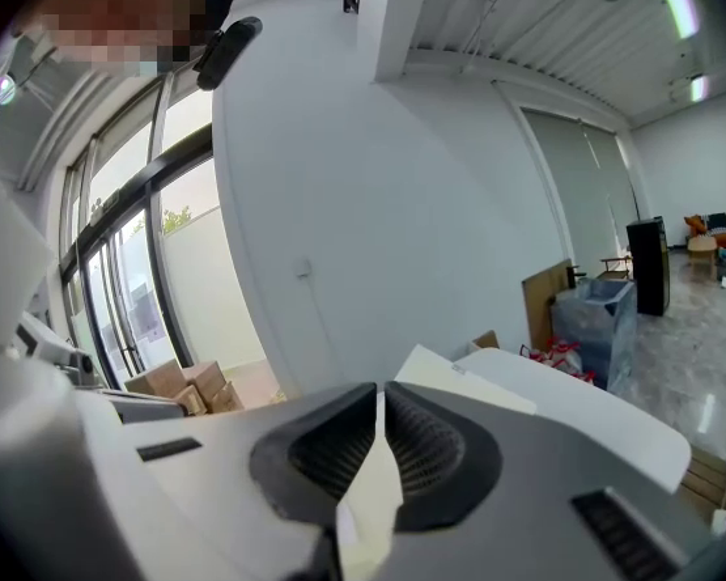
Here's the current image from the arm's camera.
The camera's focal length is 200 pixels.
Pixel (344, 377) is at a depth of 109.3 cm.
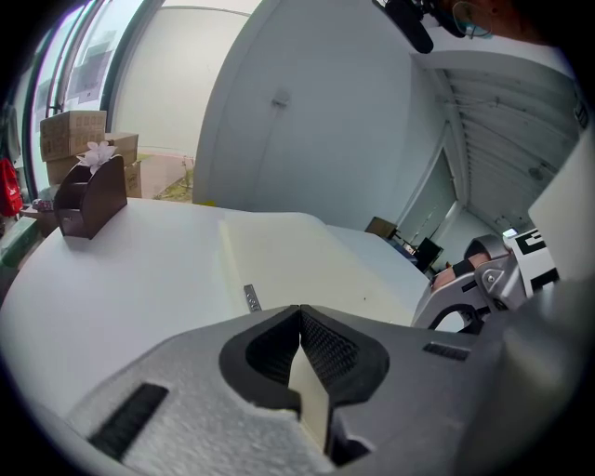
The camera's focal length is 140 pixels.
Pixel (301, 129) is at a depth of 73.9 cm.
